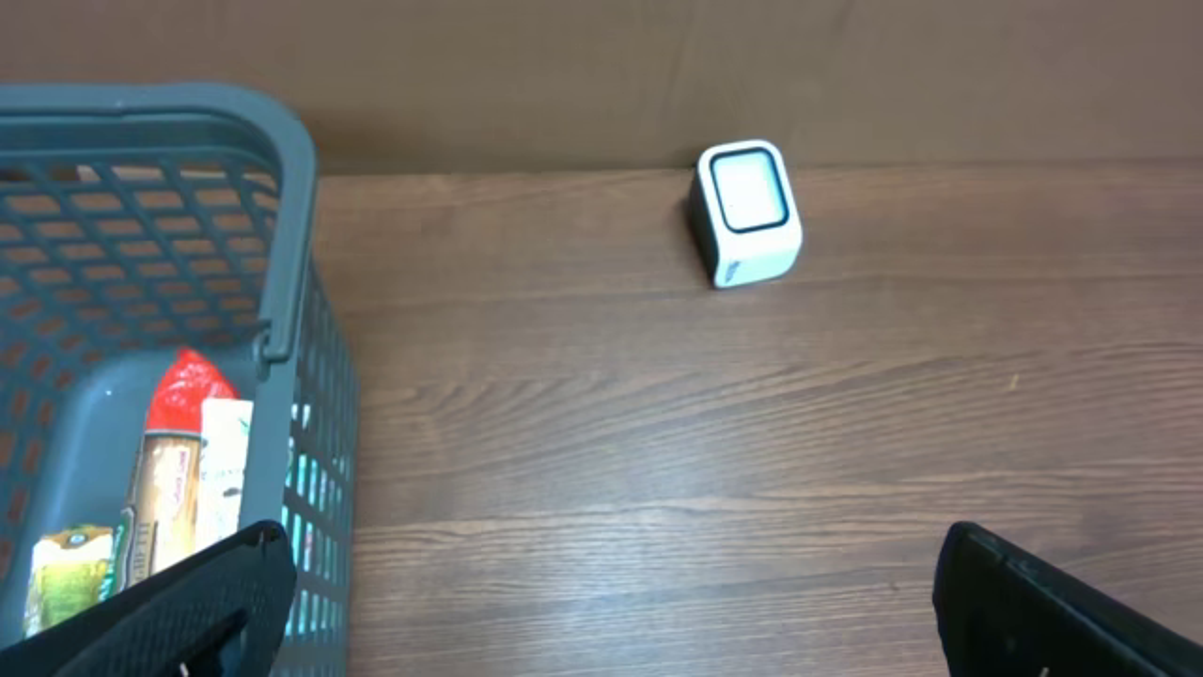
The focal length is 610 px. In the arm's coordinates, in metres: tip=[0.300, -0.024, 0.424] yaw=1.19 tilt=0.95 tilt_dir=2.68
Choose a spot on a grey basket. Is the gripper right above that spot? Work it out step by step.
Grey basket: at (94, 213)
Where the gripper would land: (539, 643)
Gap right in the picture ≈ -0.293 m
Gap up in the picture ≈ 0.231 m
Picture right, in the arm's axes = (cos(yaw), sin(yaw)) = (cos(1.19), sin(1.19)) = (0.372, 0.928)
Picture up, in the arm's axes = (-sin(yaw), cos(yaw)) = (-0.928, 0.372)
Move = gap right · picture right + gap up · picture up = -0.293 · (0.372, 0.928) + 0.231 · (-0.928, 0.372) = (-0.323, -0.186) m
New position = tip + move = (0.300, -0.024) + (-0.323, -0.186) = (-0.023, -0.210) m
Distance to move = √((-0.323)² + (-0.186)²) = 0.373 m
Lined up (within 0.02 m)? 0.373 ≥ 0.02, so no
